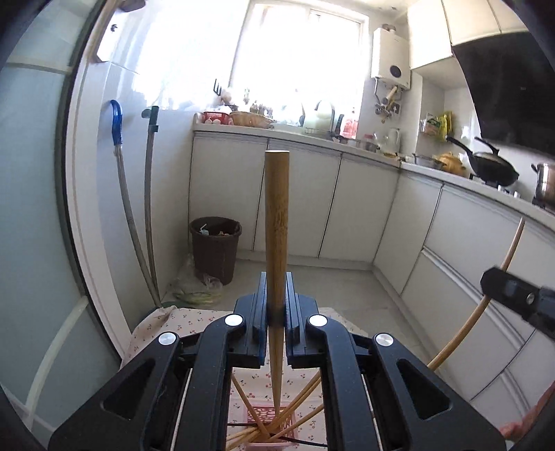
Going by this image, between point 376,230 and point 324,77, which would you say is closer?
point 376,230

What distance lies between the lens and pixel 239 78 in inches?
56.89

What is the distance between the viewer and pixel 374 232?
1262 millimetres

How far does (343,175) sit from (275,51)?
1.299 metres

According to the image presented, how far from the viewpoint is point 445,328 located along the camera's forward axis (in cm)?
61.7

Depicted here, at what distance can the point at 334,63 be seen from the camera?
1.412m

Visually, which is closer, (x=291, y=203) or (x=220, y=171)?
(x=220, y=171)

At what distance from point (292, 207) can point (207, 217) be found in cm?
46.1

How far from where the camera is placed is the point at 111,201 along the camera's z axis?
17.19 inches

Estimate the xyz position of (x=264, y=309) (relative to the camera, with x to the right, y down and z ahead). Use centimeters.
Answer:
(-0.6, 3.6, 8.8)

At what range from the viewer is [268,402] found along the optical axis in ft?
1.049

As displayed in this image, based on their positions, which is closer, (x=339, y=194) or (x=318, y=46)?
(x=339, y=194)

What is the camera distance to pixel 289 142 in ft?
3.434

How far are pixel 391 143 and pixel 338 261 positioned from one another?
1028mm

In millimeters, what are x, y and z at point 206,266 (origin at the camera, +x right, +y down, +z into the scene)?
(-340, 189, 968)

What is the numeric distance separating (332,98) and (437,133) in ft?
2.977

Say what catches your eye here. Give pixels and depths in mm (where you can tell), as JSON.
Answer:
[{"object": "wok", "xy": [493, 167]}, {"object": "bamboo chopstick", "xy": [276, 222], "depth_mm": 74}, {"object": "pink perforated holder", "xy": [266, 419]}, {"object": "cherry-print cloth", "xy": [194, 321], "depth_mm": 492}]

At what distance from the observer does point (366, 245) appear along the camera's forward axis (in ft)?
4.262
